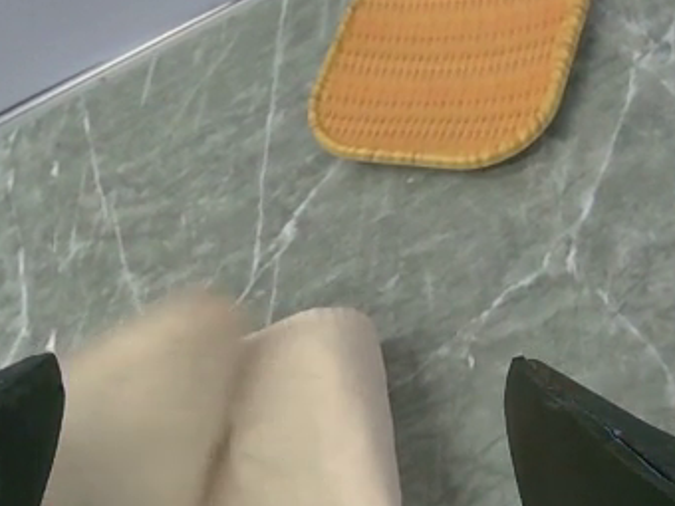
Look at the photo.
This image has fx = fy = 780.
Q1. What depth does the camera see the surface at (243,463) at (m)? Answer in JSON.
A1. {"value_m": 0.462}

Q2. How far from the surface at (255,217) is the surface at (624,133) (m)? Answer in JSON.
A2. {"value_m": 0.283}

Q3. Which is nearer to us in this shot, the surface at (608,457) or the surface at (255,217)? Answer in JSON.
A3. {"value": "surface at (608,457)"}

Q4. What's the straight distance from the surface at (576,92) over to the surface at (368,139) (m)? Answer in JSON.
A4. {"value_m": 0.153}

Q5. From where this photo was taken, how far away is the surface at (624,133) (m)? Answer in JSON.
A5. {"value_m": 0.535}

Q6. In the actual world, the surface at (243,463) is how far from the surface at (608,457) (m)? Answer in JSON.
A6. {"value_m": 0.389}

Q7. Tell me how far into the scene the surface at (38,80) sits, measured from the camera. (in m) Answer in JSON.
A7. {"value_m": 0.835}

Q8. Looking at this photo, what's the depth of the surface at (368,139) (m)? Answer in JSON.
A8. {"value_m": 0.597}

